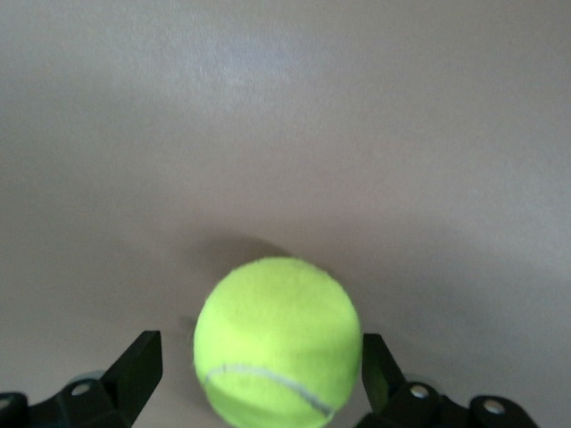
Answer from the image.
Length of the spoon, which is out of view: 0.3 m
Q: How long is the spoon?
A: The spoon is 0.3 m long.
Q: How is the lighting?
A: Soft, with faint shadows
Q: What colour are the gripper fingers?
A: The gripper fingers are black.
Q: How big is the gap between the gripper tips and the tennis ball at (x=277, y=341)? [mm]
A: 47
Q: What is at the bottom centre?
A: A tennis ball
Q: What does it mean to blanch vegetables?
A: Boil briefly, then chill quickly
